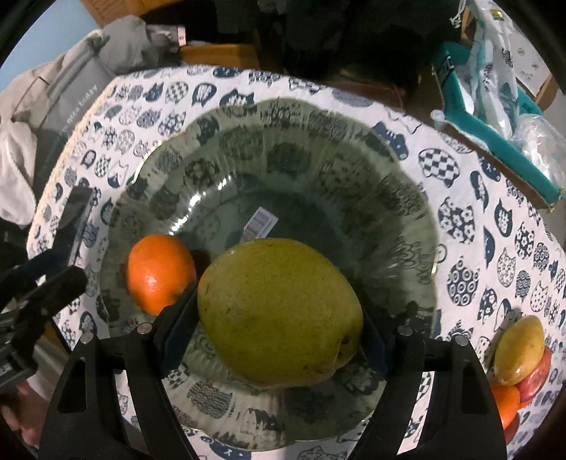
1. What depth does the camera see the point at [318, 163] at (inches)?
I'd estimate 6.8 in.
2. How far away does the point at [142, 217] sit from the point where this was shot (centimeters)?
I'd estimate 19.4 cm.
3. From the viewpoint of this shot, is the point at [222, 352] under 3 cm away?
no
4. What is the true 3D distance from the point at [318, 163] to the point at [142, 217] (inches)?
Looks like 7.0 in.
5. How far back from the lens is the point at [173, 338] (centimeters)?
6.7 cm, roughly.
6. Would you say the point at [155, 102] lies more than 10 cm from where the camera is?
yes
